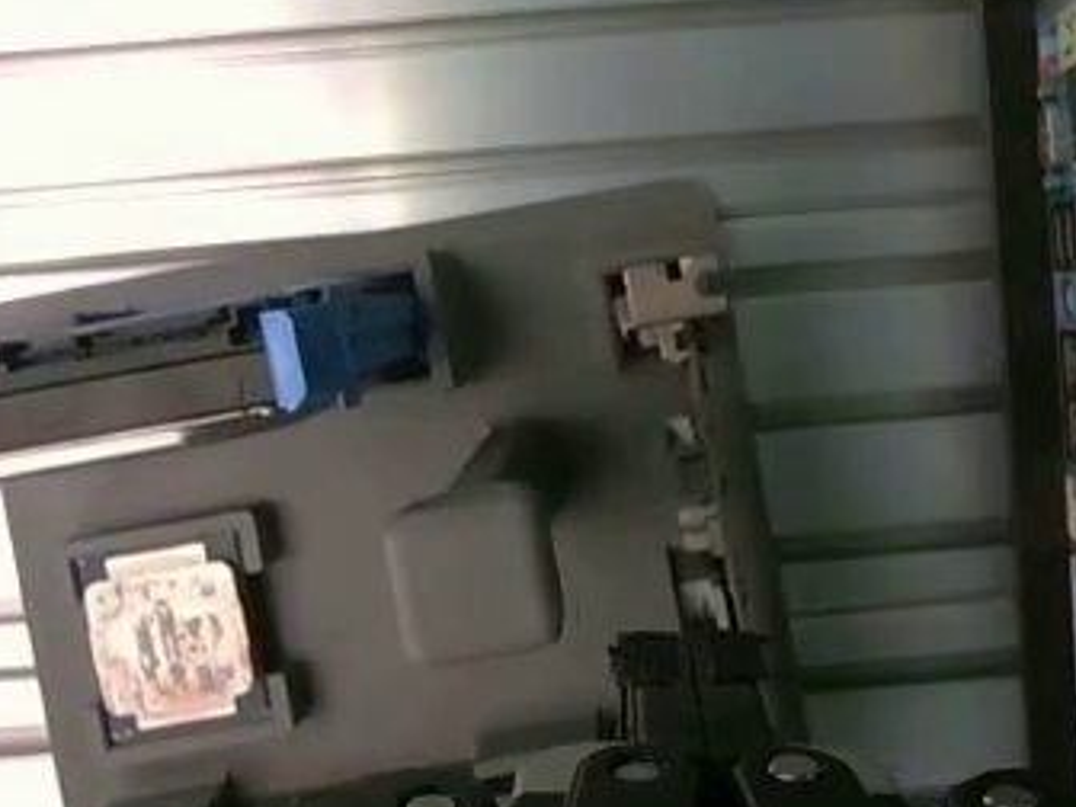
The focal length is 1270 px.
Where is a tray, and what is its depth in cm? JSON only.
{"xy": [449, 574], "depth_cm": 22.8}
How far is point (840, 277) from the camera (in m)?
0.372
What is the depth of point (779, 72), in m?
0.371
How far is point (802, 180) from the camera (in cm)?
37.2
